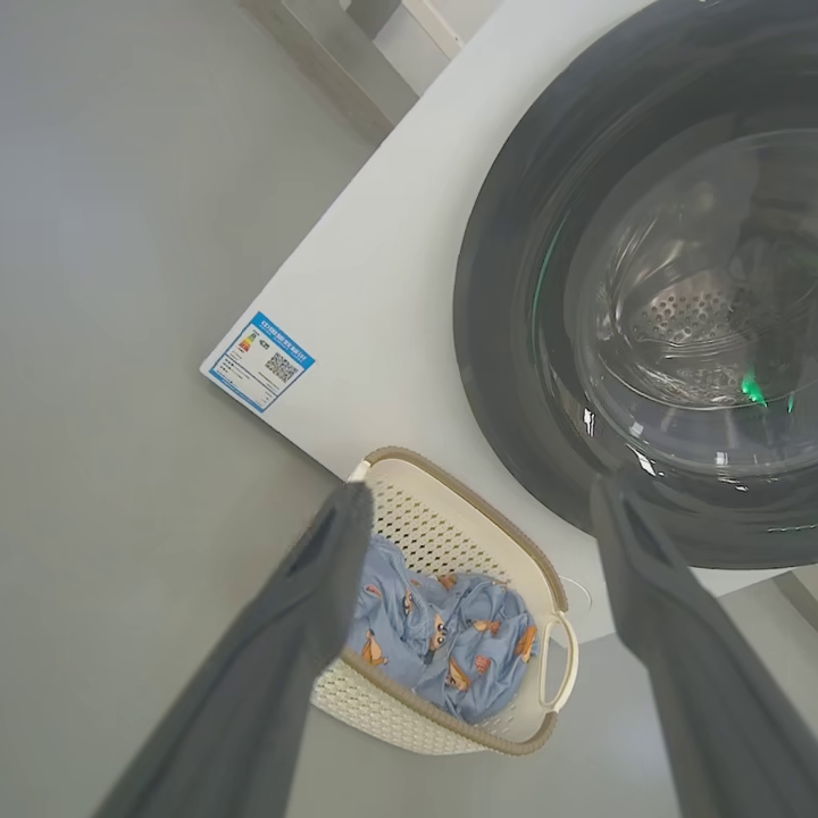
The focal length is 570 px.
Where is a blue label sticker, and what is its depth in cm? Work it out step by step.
Location: (261, 365)
Opposite edges: (233, 341), (288, 388)
Apparent size = sqrt((288 - 233)^2 + (388 - 341)^2) = 72 px
True size: about 6.7 cm
Distance from the camera = focal length * true size / apparent size = 570 * 6.7 / 72 = 53.0 cm
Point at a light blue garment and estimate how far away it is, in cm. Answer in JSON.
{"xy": [443, 634], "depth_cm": 55.5}
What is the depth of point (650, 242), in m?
0.444
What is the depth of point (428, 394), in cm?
53.6
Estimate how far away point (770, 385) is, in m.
0.514
